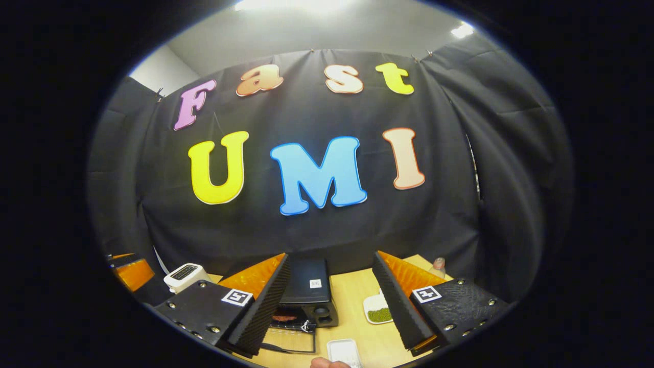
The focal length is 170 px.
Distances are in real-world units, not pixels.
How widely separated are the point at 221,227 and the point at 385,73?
1.166 m

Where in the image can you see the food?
[285,318]

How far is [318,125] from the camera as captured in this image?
1.962ft

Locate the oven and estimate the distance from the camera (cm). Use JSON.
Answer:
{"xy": [308, 286], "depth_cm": 33.9}

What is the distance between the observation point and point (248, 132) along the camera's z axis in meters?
0.568

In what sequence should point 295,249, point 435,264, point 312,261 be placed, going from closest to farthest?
point 435,264, point 312,261, point 295,249

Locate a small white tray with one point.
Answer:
[344,351]

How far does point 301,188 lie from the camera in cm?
59.8

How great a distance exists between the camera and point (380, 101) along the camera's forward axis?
625 millimetres

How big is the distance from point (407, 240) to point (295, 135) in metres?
0.687

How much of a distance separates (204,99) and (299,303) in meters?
1.017

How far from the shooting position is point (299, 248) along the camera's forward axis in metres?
0.594

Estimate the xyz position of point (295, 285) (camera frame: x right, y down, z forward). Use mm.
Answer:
(-84, 287, 347)

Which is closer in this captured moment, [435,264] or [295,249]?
[435,264]

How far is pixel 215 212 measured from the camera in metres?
0.557

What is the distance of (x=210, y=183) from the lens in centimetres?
55.1

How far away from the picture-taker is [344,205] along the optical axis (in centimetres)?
60.6

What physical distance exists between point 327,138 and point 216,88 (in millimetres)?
682

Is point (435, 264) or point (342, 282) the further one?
point (342, 282)

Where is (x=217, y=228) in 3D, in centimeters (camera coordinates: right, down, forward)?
(-46.8, 19.8, 55.8)
